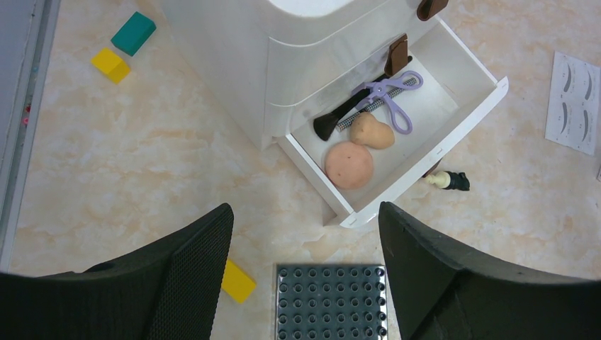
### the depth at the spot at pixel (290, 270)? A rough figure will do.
0.34 m

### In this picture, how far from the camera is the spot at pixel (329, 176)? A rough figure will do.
0.37 m

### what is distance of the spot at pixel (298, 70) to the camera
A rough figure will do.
0.18 m

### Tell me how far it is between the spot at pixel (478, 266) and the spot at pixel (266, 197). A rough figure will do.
0.30 m

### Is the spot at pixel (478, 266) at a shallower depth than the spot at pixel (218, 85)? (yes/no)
Yes

